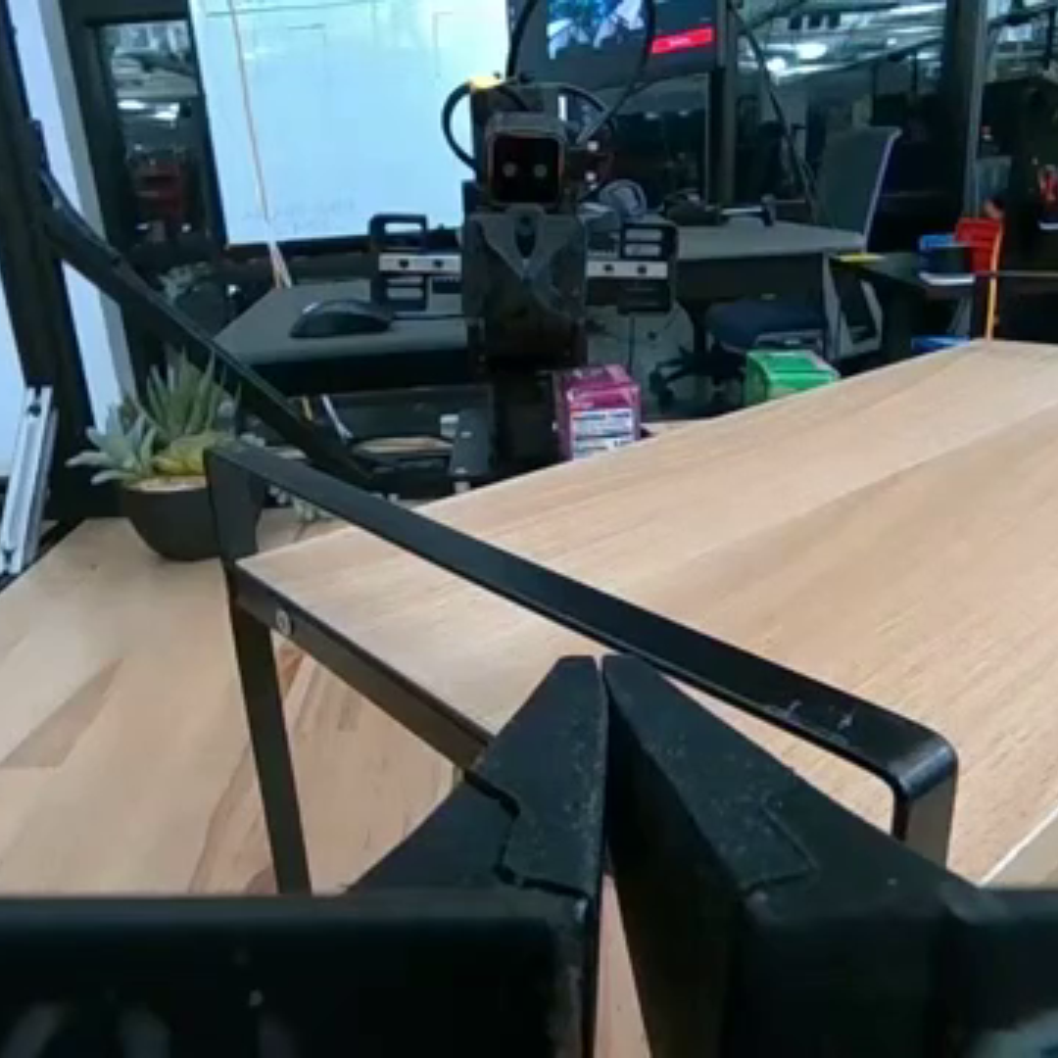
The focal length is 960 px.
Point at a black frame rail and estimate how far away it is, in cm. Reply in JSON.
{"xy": [862, 733], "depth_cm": 11.4}
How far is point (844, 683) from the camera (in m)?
0.185
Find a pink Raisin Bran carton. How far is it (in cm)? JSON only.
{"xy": [601, 401], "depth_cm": 55.3}
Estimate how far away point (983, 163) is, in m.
3.593
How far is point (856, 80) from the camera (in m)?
3.610
